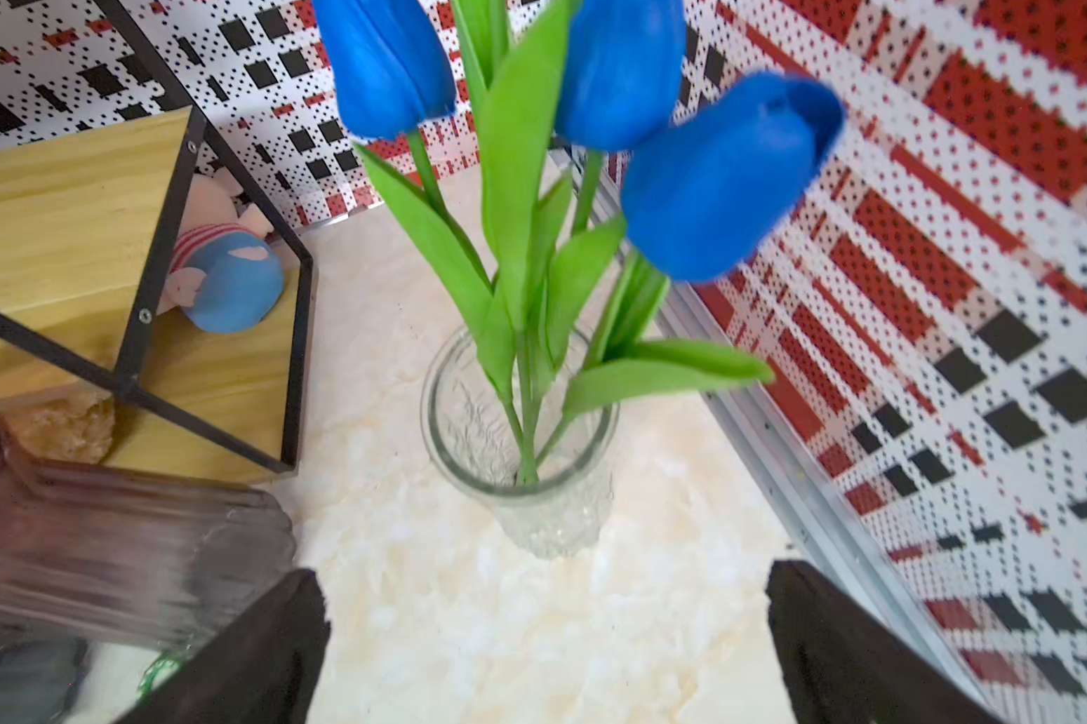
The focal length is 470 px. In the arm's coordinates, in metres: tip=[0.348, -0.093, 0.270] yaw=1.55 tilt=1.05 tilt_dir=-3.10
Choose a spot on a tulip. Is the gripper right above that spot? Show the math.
Tulip: at (718, 175)
Spot straight below the gripper: (587, 649)
Gap right in the picture: about 0.037 m
Gap up in the picture: about 0.064 m
Picture right, in the arm's axes = (cos(yaw), sin(yaw)) = (cos(1.55), sin(1.55)) = (0.021, 1.000)
Picture up, in the arm's axes = (-sin(yaw), cos(yaw)) = (-1.000, 0.021)
Move = gap right * picture right + gap up * picture up = 0.037 * (0.021, 1.000) + 0.064 * (-1.000, 0.021) = (-0.063, 0.038) m
New position = tip + move = (0.348, -0.093) + (-0.063, 0.038) = (0.285, -0.055) m
Length of the move = sqrt((-0.063)^2 + 0.038^2) = 0.074 m
Lined up (within 0.02 m)? 0.074 >= 0.02, so no
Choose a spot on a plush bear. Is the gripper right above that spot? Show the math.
Plush bear: at (223, 283)
Spot straight below the gripper: (587, 649)
Gap right in the picture: about -0.291 m
Gap up in the picture: about 0.236 m
Picture right, in the arm's axes = (cos(yaw), sin(yaw)) = (cos(1.55), sin(1.55)) = (0.021, 1.000)
Picture up, in the arm's axes = (-sin(yaw), cos(yaw)) = (-1.000, 0.021)
Move = gap right * picture right + gap up * picture up = -0.291 * (0.021, 1.000) + 0.236 * (-1.000, 0.021) = (-0.242, -0.286) m
New position = tip + move = (0.348, -0.093) + (-0.242, -0.286) = (0.106, -0.379) m
Length of the move = sqrt((-0.242)^2 + (-0.286)^2) = 0.375 m
Lined up (within 0.02 m)? 0.375 >= 0.02, so no
